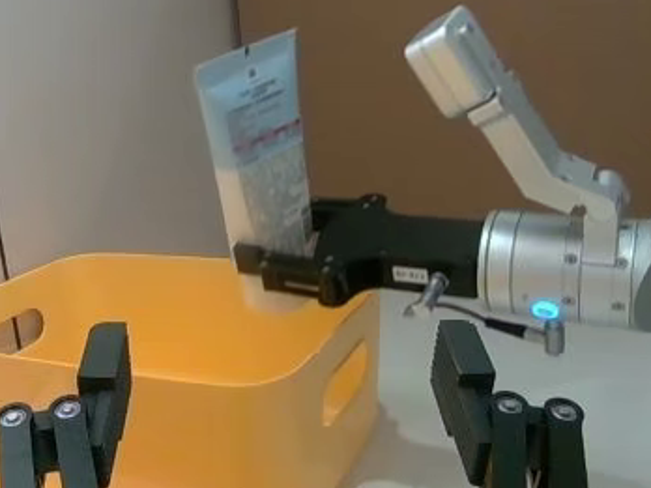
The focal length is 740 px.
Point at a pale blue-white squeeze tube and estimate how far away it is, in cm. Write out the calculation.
Position in the image: (249, 83)
Edges: (244, 47), (261, 245)
Apparent span = √((261 - 244)² + (245 - 47)²) = 199 px
Actual span ≈ 11.8 cm
Depth = focal length × actual span / apparent span = 740 × 11.8 / 199 = 43.9 cm
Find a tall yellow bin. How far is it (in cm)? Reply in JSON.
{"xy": [253, 401], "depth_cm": 38.1}
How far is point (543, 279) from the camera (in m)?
0.370
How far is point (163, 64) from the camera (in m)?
0.795
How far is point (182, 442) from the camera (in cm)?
40.6
